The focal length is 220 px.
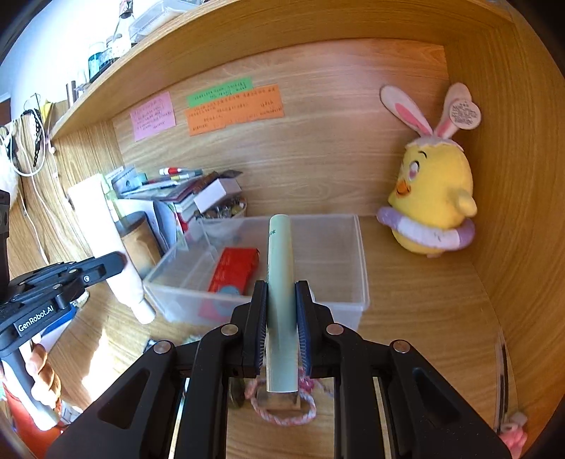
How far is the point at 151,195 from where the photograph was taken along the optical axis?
35.4 cm

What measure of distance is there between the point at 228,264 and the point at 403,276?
10.22 inches

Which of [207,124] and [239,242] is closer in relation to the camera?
[239,242]

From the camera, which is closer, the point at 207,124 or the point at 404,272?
the point at 404,272

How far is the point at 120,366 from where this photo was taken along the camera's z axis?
201 mm

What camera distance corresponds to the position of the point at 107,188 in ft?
1.078

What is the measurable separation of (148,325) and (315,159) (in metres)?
0.402

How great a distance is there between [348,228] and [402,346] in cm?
24.8

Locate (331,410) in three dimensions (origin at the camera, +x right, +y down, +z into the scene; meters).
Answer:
(0.049, 0.163, 0.149)

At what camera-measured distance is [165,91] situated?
0.356 m

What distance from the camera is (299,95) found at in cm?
32.5

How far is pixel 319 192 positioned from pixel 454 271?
29.0cm

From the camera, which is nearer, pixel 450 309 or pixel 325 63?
pixel 450 309

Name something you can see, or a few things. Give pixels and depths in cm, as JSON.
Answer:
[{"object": "pale green tube", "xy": [280, 282], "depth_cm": 11.4}, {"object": "red packet", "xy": [235, 270], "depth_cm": 31.5}]

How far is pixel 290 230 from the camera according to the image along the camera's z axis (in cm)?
13.9

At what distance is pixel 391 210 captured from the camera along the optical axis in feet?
0.906

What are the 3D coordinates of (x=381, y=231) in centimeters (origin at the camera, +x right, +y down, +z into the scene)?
(18.8, -0.6, 36.7)

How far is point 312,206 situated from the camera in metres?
0.439
